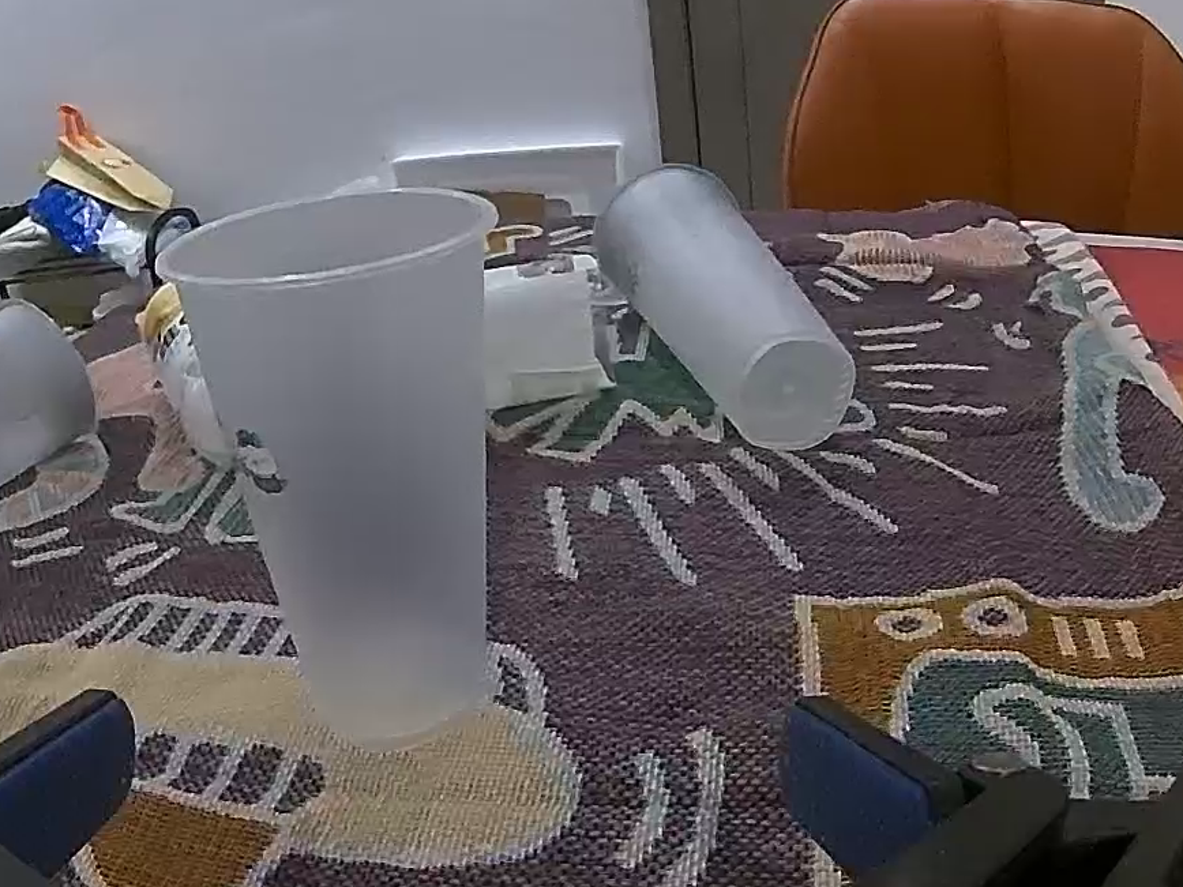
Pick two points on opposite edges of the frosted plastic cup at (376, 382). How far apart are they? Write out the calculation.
Actual size ≈ 15.4 cm
Opposite edges: (312, 200), (487, 696)
Size in the image = √((487 - 312)² + (696 - 200)²) = 526 px
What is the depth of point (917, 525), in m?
0.34
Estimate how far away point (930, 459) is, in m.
0.38
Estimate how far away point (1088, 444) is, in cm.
35.7
